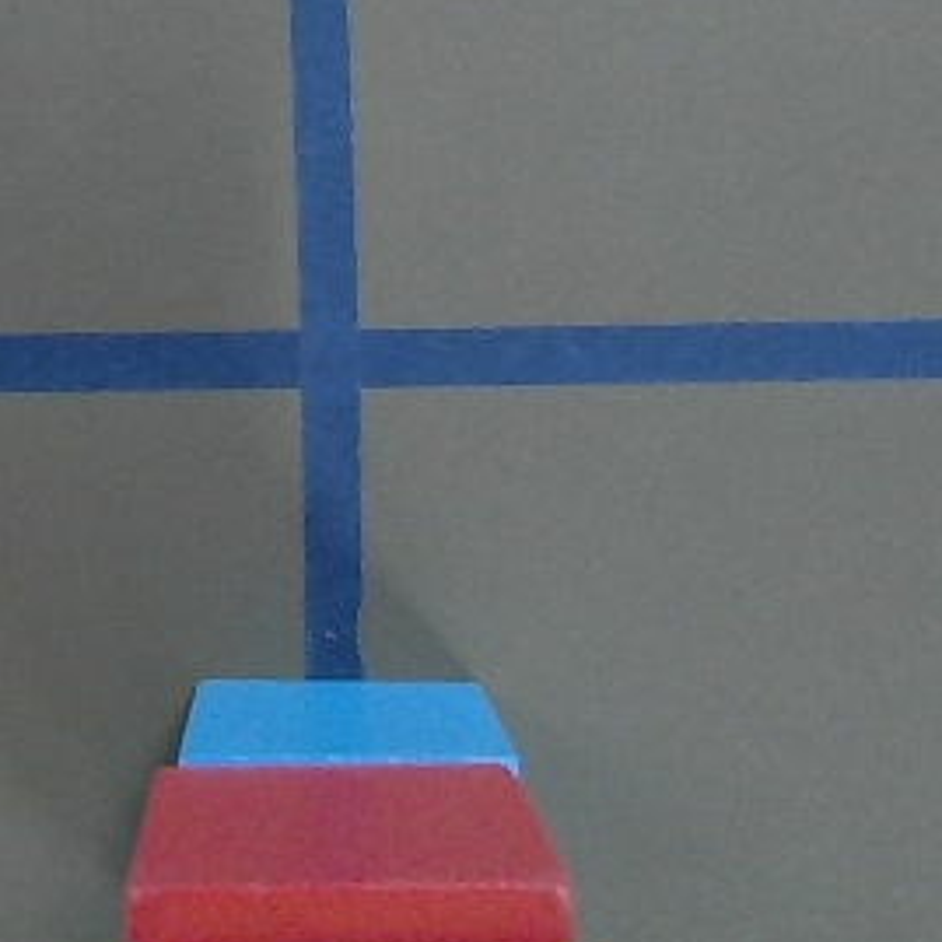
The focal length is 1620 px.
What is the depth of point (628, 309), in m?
0.27
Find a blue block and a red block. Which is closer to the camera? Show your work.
Blue block: pixel (250, 723), depth ~ 25.0 cm
Red block: pixel (257, 856), depth ~ 19.3 cm
Comparison: 19.3 < 25.0
Answer: red block
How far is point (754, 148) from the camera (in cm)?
27.4
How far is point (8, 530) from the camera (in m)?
0.28
